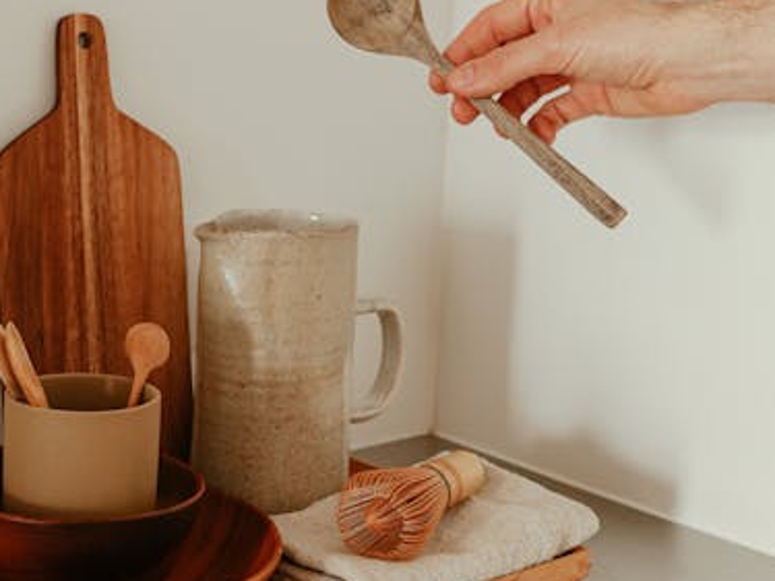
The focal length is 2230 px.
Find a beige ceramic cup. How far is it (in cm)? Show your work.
Location: (81, 449)
Opposite edges: (3, 472), (158, 426)
Apparent size = sqrt((158 - 3)**2 + (472 - 426)**2) = 162 px
Real size ~ 10.9 cm
Depth = focal length * real size / apparent size = 2230 * 10.9 / 162 = 150.0 cm
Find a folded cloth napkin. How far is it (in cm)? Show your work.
Location: (447, 557)
Opposite edges: (277, 577), (596, 515)
Apparent size = sqrt((596 - 277)**2 + (577 - 515)**2) = 325 px
Real size ~ 23.8 cm
Depth = focal length * real size / apparent size = 2230 * 23.8 / 325 = 163.3 cm
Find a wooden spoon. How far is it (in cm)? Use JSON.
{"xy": [406, 34], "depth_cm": 170.4}
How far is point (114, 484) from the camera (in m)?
1.504
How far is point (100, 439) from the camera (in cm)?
149.6
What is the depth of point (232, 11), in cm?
184.1
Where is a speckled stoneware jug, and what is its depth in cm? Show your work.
Location: (282, 354)
Opposite edges: (277, 511), (286, 211)
Apparent size = sqrt((286 - 277)**2 + (511 - 211)**2) = 300 px
Real size ~ 22.8 cm
Depth = focal length * real size / apparent size = 2230 * 22.8 / 300 = 169.5 cm
